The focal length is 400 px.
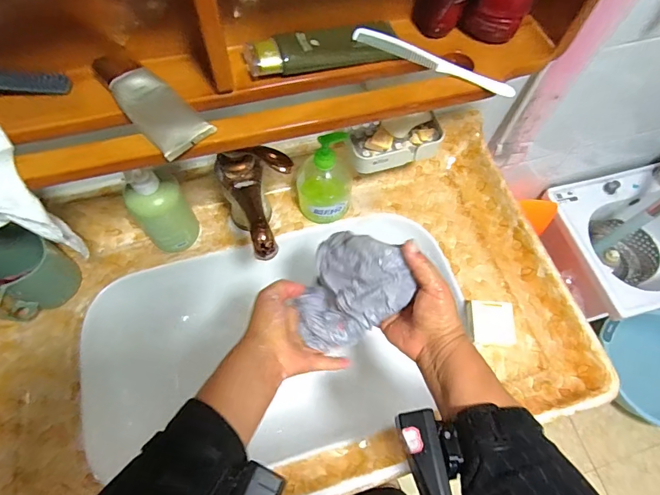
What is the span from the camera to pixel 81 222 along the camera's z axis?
616 millimetres

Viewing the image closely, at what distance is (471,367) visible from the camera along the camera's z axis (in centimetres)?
35.9

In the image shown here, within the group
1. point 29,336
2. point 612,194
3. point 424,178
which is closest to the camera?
point 29,336

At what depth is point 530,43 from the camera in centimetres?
46.3

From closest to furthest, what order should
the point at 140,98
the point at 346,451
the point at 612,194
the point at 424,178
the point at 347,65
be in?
1. the point at 140,98
2. the point at 347,65
3. the point at 346,451
4. the point at 424,178
5. the point at 612,194

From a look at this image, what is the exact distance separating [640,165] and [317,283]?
1.173m

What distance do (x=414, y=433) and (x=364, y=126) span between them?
0.428m

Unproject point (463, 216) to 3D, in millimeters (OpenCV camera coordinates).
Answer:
(228, -53, 686)

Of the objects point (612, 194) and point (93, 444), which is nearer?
point (93, 444)

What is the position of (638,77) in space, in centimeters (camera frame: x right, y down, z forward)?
(83.4, -46.1, 108.9)

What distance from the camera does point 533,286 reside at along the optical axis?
614 millimetres

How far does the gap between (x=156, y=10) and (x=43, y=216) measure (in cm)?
23.4

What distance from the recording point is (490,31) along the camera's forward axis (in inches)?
17.77

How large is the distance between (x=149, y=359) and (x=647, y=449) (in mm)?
1506

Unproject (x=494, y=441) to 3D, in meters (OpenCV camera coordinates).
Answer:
(0.127, 0.150, 0.312)

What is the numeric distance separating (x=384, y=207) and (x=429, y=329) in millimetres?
335

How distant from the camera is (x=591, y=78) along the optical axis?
44.67 inches

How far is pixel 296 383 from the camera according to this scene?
2.199ft

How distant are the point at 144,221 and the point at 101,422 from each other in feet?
0.923

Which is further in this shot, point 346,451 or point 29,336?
point 29,336

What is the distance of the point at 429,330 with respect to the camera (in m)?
0.394

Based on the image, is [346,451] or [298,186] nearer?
[346,451]

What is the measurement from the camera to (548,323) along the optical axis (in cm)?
59.3
